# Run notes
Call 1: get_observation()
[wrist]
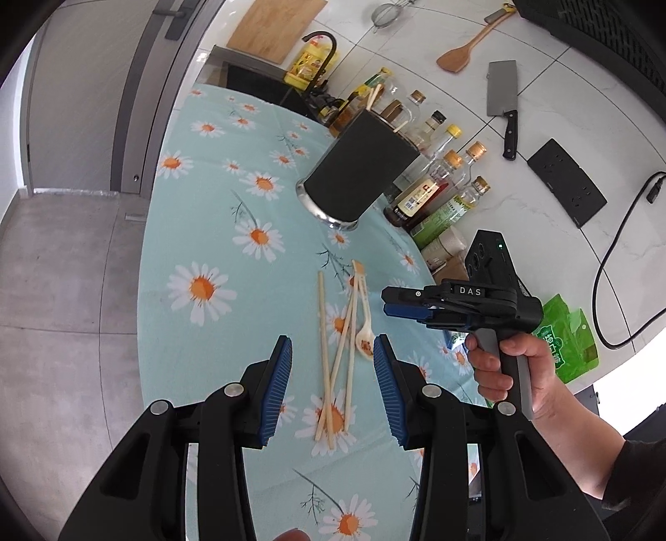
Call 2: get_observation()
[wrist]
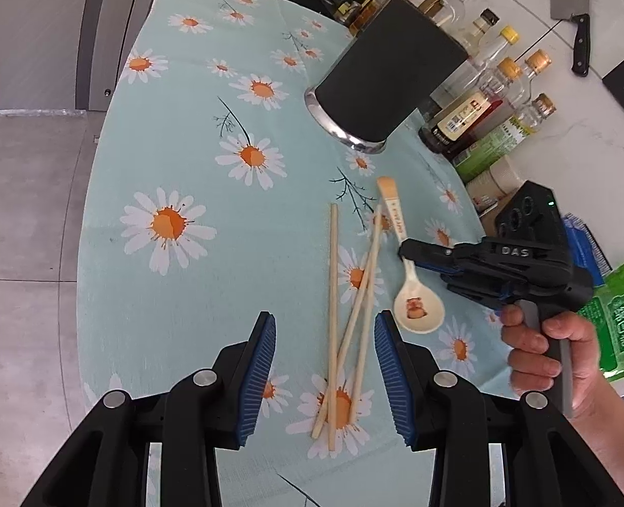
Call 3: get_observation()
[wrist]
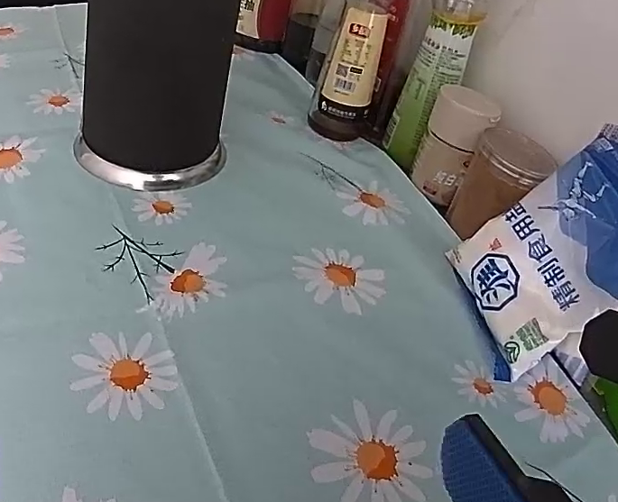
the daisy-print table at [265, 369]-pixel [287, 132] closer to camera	daisy-print table at [265, 369]
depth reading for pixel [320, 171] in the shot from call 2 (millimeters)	286
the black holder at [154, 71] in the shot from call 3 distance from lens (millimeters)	341
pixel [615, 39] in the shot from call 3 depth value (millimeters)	345
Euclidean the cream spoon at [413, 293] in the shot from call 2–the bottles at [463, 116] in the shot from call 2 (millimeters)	311
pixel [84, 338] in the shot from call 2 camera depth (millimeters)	130
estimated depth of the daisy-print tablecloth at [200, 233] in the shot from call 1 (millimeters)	232
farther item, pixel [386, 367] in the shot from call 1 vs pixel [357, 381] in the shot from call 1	pixel [357, 381] in the shot from call 1
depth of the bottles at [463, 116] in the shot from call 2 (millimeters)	397
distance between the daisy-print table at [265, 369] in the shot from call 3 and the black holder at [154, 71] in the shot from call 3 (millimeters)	202
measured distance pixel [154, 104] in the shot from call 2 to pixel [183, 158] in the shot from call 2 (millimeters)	66
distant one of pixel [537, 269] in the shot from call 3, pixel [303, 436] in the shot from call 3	pixel [537, 269] in the shot from call 3
